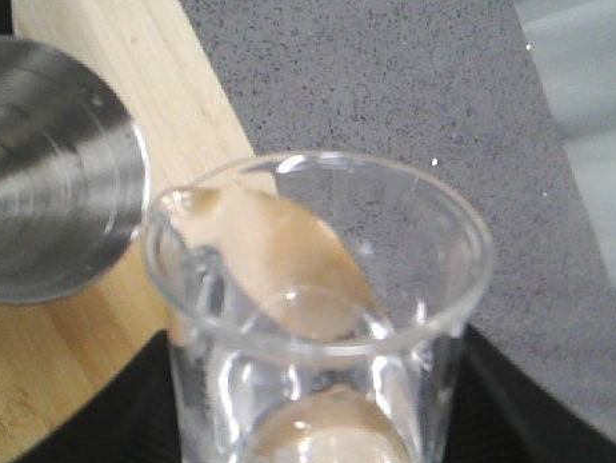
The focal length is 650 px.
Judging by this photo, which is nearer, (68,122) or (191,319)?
(191,319)

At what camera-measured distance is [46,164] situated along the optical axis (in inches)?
5.35

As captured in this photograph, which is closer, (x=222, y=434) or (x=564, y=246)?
(x=222, y=434)

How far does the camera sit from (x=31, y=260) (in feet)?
0.419

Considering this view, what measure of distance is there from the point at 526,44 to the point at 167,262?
487 mm

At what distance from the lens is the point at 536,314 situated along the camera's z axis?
0.496m

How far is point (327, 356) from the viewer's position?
4.46 inches

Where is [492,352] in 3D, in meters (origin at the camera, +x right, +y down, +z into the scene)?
(0.028, 0.019, 0.101)

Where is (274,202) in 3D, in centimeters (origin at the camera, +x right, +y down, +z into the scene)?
(-0.6, -0.5, 12.1)

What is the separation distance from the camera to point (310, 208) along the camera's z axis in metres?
0.224

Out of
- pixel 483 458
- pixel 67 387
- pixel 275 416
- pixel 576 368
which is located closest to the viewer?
pixel 483 458

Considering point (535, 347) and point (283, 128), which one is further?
point (535, 347)

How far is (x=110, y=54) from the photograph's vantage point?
26.5cm

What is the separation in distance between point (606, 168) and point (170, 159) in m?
0.408

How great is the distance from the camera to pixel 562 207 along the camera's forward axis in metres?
0.534

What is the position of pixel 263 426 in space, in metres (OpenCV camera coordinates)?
(-0.007, 0.033, 0.112)

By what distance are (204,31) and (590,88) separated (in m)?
0.339

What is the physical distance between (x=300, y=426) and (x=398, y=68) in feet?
1.097

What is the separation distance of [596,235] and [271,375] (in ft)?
1.723

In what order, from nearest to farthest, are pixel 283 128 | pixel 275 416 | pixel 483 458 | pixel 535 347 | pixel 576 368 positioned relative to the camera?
pixel 483 458
pixel 275 416
pixel 283 128
pixel 535 347
pixel 576 368

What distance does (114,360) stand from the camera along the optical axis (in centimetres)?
25.9

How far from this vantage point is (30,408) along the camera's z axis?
0.777 feet
